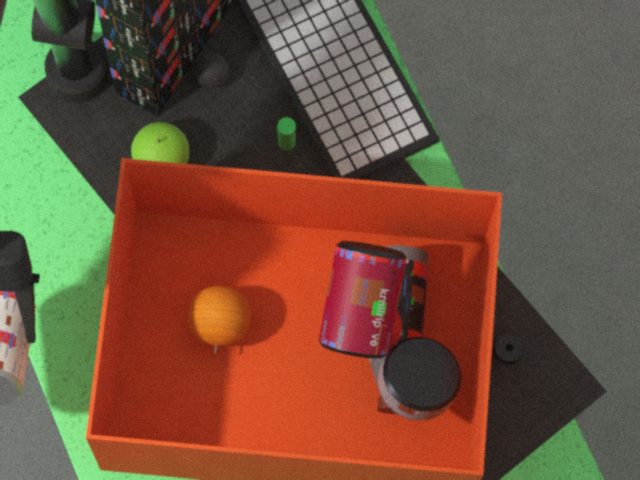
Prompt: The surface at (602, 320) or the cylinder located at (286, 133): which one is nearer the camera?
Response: cylinder located at (286, 133)

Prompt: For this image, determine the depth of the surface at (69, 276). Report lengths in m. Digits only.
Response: 2.24

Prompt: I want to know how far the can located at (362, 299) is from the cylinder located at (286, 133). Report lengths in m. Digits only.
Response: 0.28

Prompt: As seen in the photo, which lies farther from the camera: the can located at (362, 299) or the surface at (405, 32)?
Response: surface at (405, 32)

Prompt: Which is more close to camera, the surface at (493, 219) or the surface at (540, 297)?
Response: surface at (493, 219)

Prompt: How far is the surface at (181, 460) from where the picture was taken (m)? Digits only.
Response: 2.08

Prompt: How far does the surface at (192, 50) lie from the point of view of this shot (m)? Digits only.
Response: 2.29

